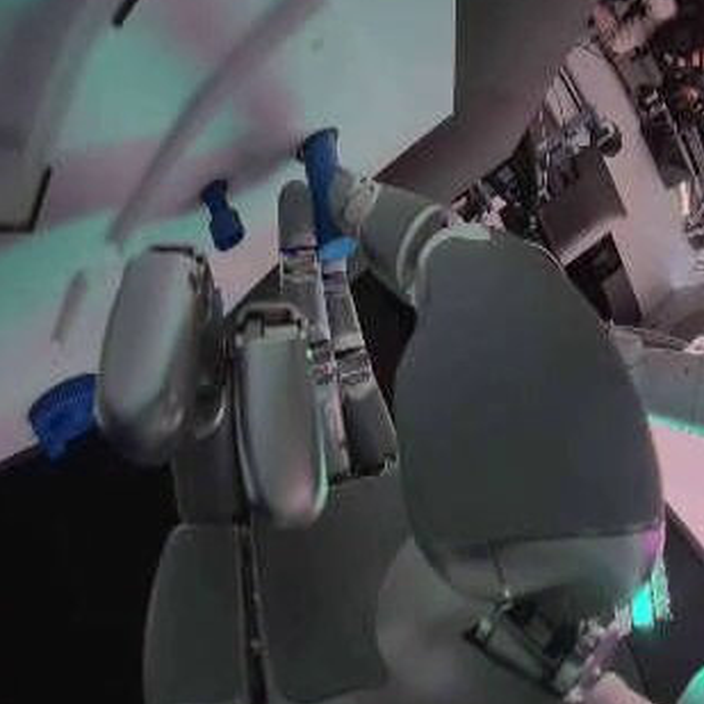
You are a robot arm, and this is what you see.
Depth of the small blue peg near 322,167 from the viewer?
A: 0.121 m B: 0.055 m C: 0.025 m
A
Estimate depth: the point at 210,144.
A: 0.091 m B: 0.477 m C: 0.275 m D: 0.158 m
A
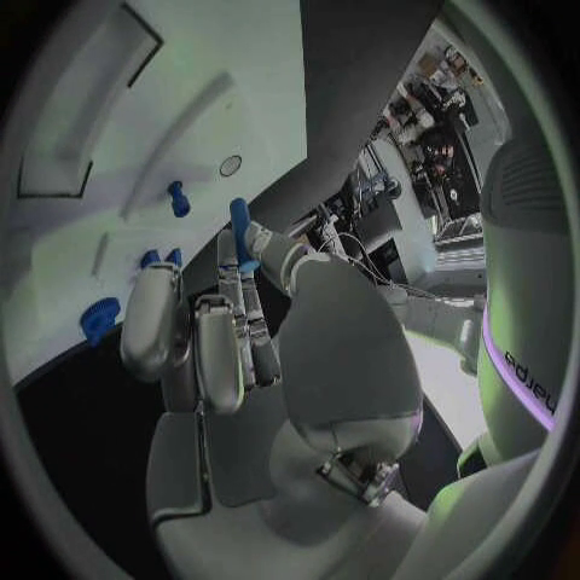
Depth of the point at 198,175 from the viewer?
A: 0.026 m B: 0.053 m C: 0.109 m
C
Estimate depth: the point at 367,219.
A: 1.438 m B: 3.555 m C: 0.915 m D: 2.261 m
A
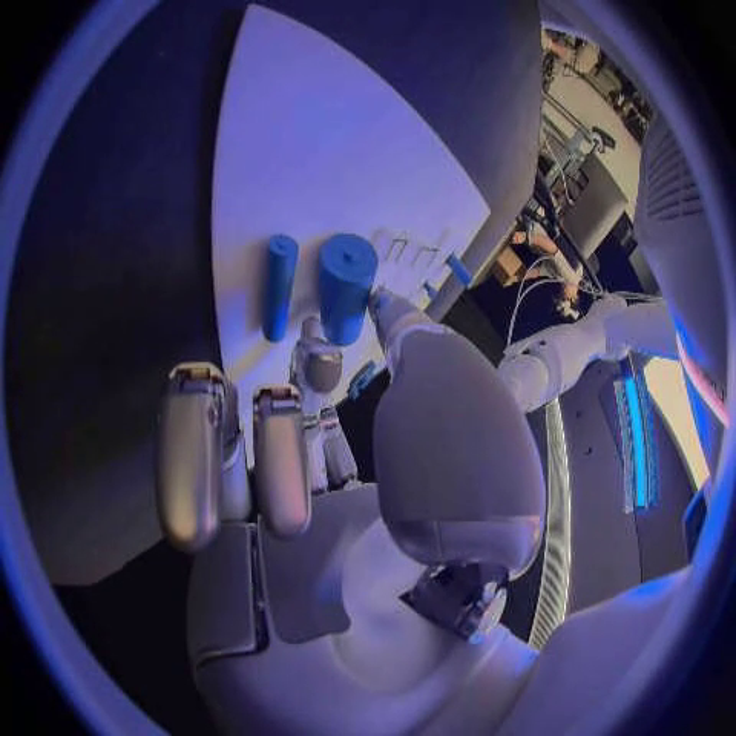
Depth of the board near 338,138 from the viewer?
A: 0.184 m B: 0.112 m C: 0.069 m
C
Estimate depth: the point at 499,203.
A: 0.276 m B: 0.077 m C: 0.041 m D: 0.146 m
A
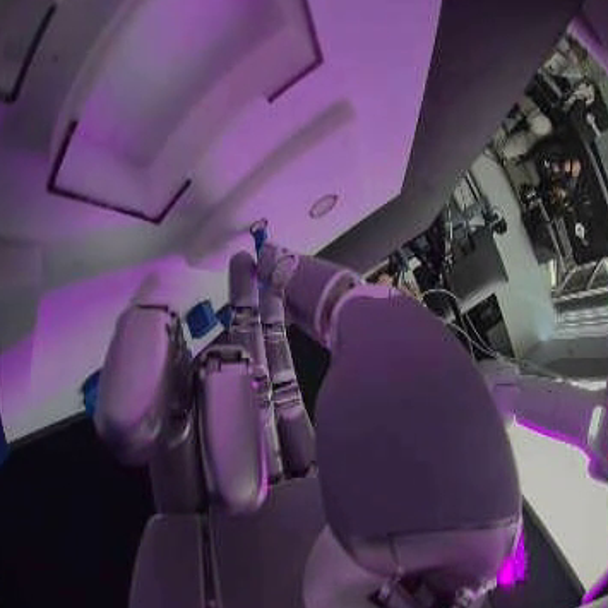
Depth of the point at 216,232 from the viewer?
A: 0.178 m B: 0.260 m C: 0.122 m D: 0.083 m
C
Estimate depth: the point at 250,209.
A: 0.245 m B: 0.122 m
B
